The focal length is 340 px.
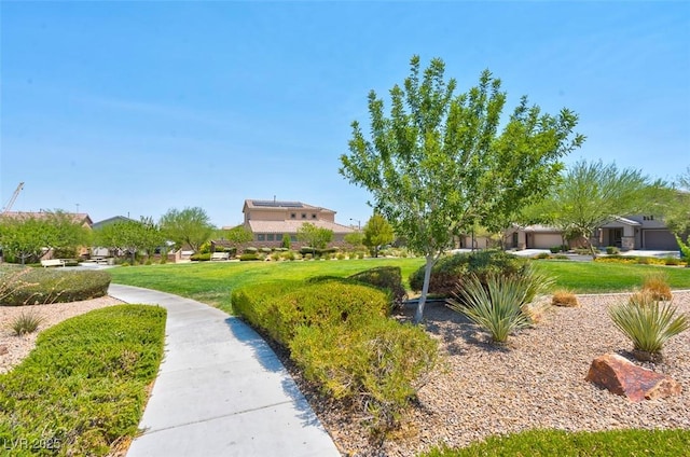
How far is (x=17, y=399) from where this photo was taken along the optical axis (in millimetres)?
3314

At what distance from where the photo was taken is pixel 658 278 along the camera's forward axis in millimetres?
8977

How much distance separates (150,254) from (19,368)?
1386 inches

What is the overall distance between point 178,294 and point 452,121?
1072cm

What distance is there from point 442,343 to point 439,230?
1973mm

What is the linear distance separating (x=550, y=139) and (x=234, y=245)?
129 feet

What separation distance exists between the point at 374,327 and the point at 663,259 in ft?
79.0

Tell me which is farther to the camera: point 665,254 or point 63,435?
point 665,254

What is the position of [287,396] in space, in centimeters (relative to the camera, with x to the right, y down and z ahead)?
(-71, 206, 419)

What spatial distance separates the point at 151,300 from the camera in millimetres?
10852

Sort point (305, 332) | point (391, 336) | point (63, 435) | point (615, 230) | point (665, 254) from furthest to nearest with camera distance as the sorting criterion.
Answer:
1. point (615, 230)
2. point (665, 254)
3. point (305, 332)
4. point (391, 336)
5. point (63, 435)

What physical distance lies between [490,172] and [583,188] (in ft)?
71.5

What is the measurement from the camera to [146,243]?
33281 mm

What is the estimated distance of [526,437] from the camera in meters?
3.07

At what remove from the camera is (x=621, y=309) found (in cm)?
551

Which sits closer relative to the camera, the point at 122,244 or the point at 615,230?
the point at 122,244

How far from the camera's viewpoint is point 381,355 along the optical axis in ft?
12.3

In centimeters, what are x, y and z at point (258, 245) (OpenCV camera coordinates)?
(-1120, 216, 4394)

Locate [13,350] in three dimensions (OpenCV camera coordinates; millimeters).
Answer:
(-5703, 2105, 5855)

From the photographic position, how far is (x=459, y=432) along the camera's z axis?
3.29 metres

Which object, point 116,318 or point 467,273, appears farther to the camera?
point 467,273

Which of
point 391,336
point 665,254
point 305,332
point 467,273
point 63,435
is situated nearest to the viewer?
point 63,435

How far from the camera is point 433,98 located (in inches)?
265
